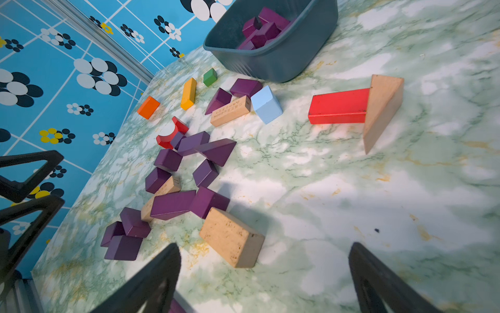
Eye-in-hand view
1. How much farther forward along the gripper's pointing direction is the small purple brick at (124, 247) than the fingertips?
Approx. 10.2 centimetres.
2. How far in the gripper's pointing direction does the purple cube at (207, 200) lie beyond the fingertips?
9.0 centimetres.
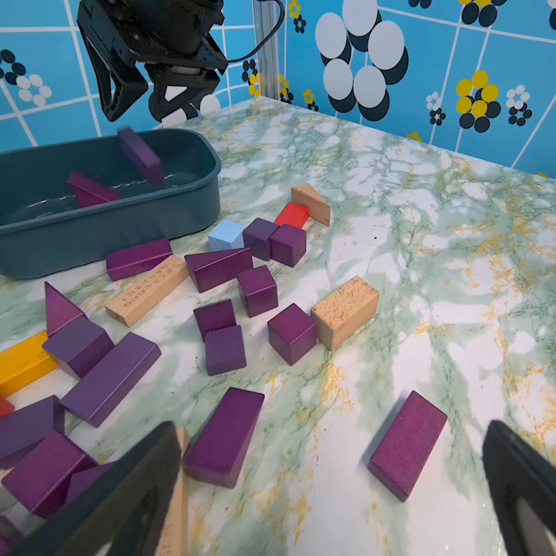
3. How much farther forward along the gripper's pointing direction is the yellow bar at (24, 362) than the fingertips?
Approx. 11.3 centimetres.
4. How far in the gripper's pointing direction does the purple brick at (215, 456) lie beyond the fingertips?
5.7 centimetres.
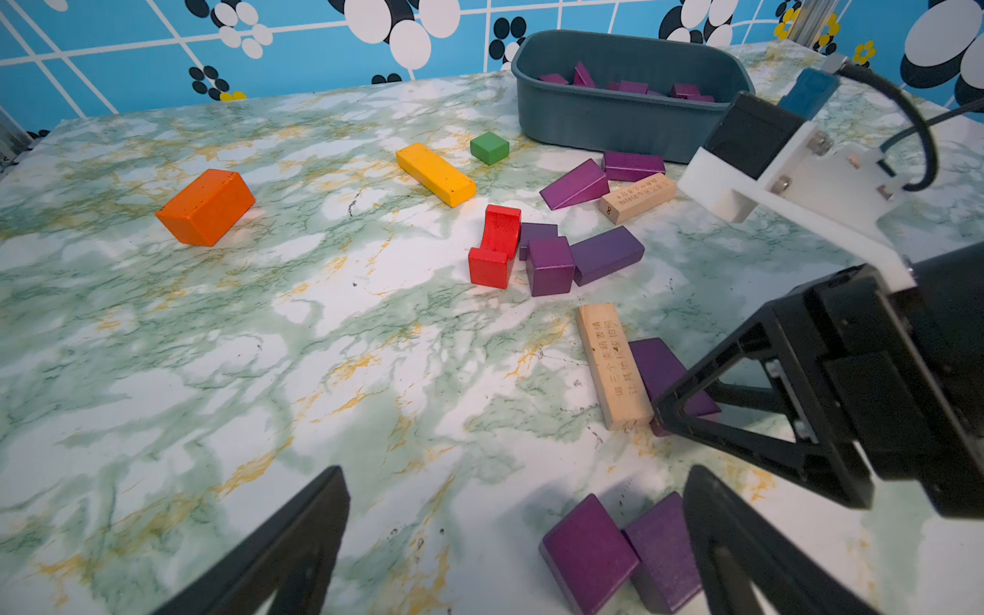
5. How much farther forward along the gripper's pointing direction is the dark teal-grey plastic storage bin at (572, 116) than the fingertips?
Approx. 32.7 centimetres.
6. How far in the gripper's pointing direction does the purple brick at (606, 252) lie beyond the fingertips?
19.1 centimetres.
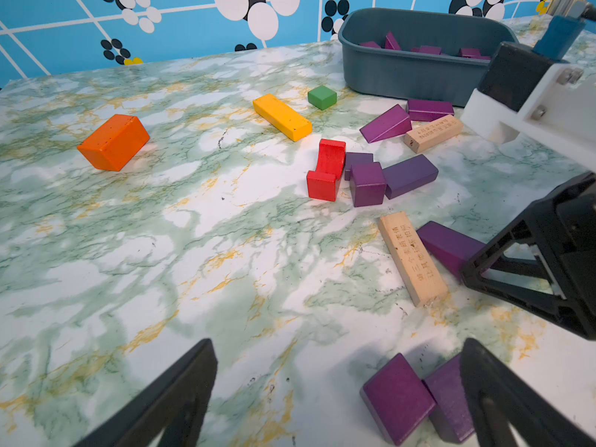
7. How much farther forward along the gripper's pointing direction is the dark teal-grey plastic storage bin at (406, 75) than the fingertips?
Approx. 31.6 centimetres.
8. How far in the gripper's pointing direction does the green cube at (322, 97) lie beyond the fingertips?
31.7 centimetres.
